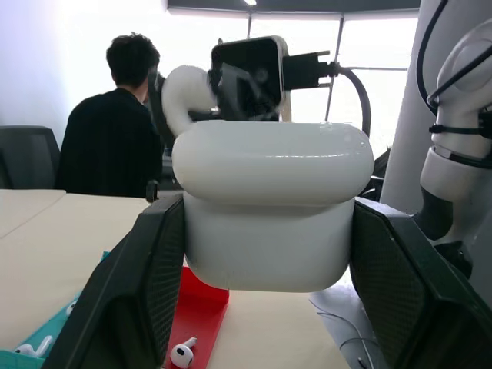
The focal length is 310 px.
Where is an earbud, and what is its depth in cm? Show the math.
Position in the image: (181, 354)
Edges: (172, 349), (192, 354)
Size in the image = sqrt((192 - 172)^2 + (354 - 349)^2) = 21 px
Physical size: about 1.9 cm
Distance = focal length * physical size / size in the image = 310 * 1.9 / 21 = 28.0 cm
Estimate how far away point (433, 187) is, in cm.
30.3
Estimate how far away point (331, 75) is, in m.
0.198
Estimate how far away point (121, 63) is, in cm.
96.3
